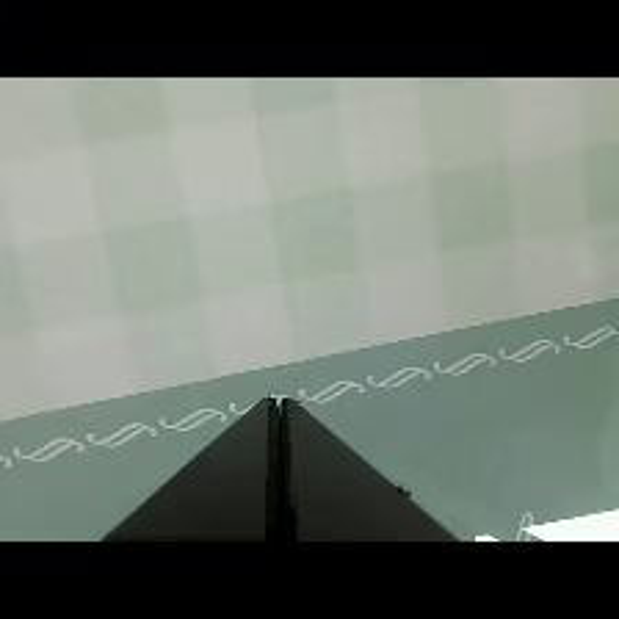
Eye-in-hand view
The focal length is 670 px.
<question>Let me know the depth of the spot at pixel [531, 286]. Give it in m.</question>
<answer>0.337</answer>
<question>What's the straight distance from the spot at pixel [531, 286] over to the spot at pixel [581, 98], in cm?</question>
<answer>9.5</answer>
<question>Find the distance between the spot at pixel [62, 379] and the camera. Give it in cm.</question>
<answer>31.5</answer>
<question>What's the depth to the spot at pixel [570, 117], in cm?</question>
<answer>32.6</answer>
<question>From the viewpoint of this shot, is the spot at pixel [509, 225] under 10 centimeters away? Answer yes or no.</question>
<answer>No</answer>
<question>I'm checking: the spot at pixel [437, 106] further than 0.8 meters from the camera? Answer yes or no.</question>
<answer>No</answer>
